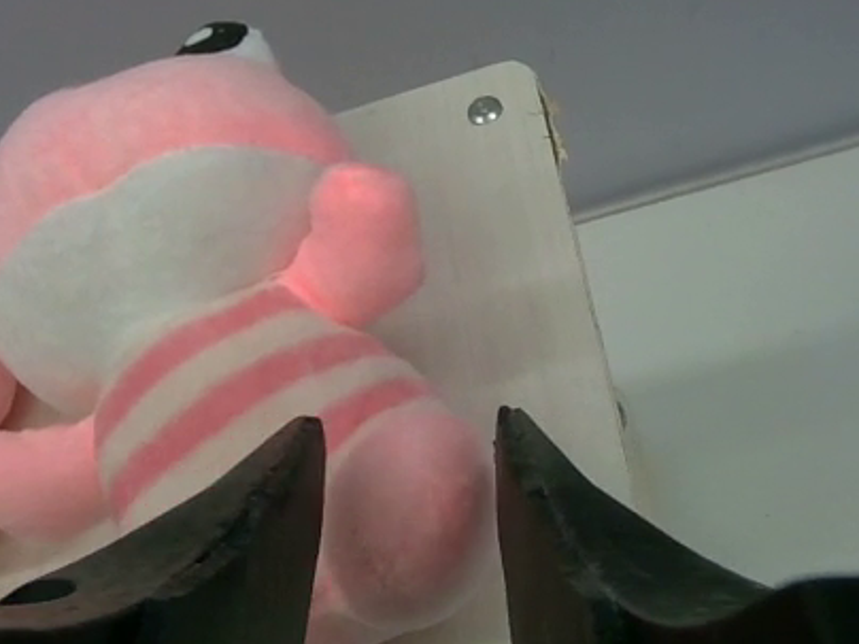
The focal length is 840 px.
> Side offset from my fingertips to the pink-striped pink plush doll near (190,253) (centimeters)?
4.9 centimeters left.
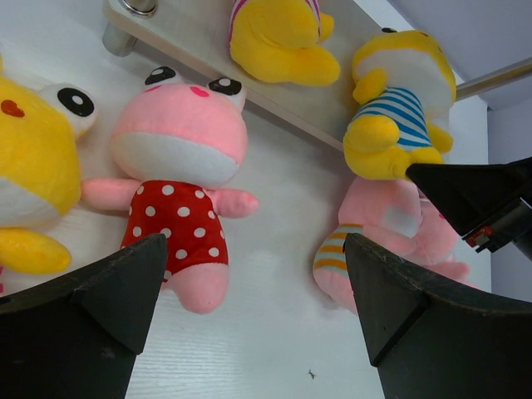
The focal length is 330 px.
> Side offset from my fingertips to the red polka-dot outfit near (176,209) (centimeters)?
6.0 centimeters left.
